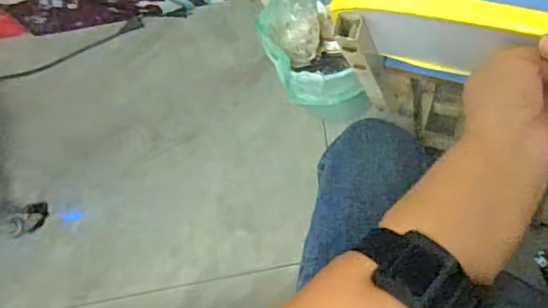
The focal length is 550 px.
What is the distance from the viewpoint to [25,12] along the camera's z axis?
139.3 centimetres

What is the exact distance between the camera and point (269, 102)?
1.168 metres

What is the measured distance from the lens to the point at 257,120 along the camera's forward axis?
114.8cm

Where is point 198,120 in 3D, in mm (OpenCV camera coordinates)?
(-137, -65, 1104)

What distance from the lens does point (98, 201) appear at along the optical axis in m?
1.230

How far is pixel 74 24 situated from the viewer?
141.2 cm

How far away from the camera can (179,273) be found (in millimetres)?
1095

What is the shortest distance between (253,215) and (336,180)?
0.591 metres

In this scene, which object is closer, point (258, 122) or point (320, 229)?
point (320, 229)

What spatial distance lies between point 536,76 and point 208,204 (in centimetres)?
83.6

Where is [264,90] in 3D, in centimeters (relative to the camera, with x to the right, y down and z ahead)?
(-1.4, -13.2, 116.1)

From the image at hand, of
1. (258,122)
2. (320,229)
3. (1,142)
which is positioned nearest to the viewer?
(320,229)

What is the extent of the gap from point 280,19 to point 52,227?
652mm

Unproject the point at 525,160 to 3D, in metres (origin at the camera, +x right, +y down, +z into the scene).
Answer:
(0.150, 0.005, 0.305)

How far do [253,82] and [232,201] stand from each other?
9.65 inches

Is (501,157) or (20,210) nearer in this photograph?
(501,157)

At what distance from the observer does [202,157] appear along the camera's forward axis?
1.100 metres

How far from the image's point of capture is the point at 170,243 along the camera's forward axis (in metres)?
1.115

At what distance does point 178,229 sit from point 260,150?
0.218m

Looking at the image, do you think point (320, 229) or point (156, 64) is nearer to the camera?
point (320, 229)

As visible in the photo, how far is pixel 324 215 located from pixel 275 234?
61.6cm

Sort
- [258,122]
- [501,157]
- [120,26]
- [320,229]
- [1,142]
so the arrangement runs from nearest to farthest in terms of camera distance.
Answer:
[501,157] < [320,229] < [258,122] < [1,142] < [120,26]

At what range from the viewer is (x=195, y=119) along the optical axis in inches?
43.57
